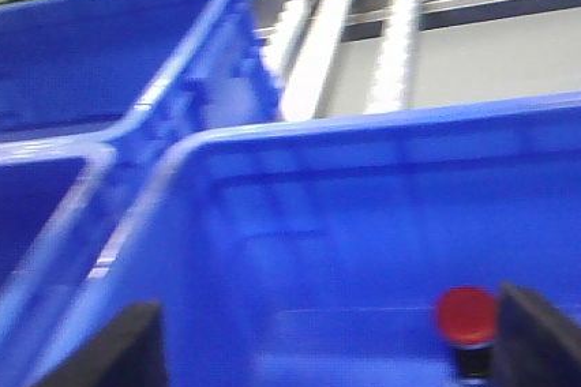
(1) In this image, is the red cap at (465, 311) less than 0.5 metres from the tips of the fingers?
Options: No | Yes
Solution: Yes
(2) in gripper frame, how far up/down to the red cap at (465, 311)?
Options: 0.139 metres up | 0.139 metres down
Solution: 0.139 metres down
